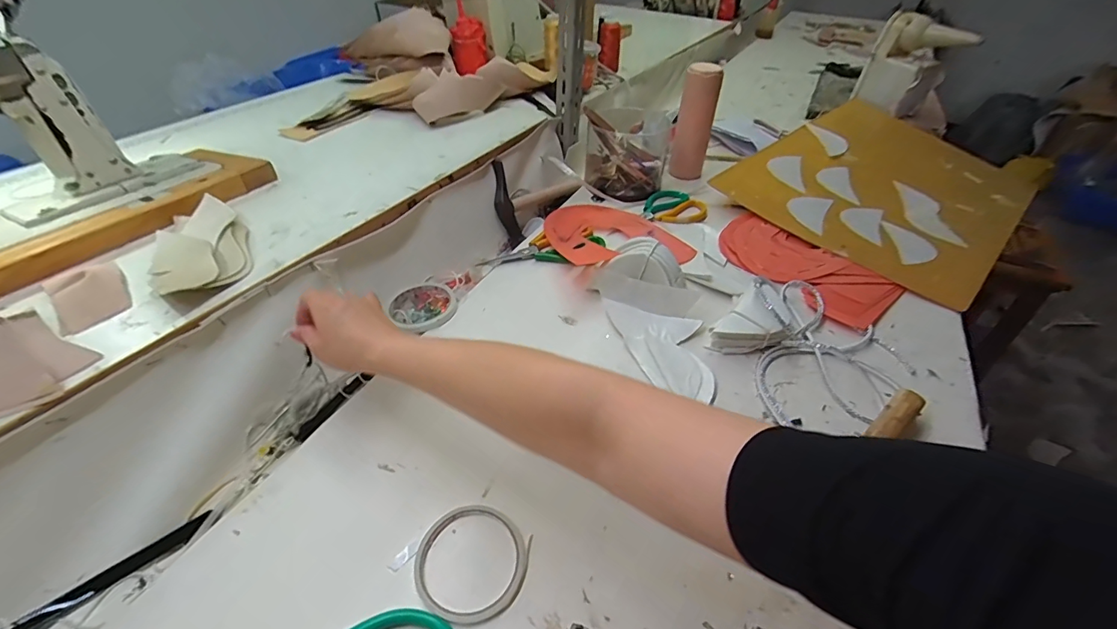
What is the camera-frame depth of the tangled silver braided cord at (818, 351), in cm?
56.1
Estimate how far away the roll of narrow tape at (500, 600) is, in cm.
38.4
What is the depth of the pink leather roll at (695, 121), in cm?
86.5
